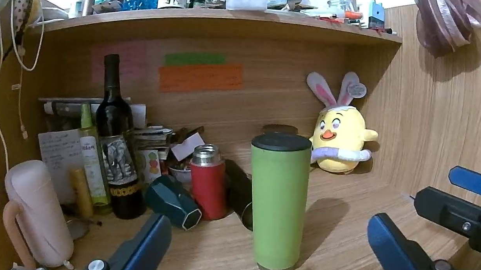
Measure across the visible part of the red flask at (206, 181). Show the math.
Physical span ≈ 5.7 cm
Edge pixels: (191, 183), (224, 180)
Span in pixels = sqrt((224 - 191)^2 + (183 - 180)^2) = 33 px
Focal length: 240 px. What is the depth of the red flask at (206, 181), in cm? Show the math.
Depth = focal length * physical span / span in pixels = 240 * 5.7 / 33 = 41.5 cm
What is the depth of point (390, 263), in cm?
8.2
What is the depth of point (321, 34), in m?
0.477
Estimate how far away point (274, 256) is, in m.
0.274
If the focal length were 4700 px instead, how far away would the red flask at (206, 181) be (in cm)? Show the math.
Depth = focal length * physical span / span in pixels = 4700 * 5.7 / 33 = 811.8 cm
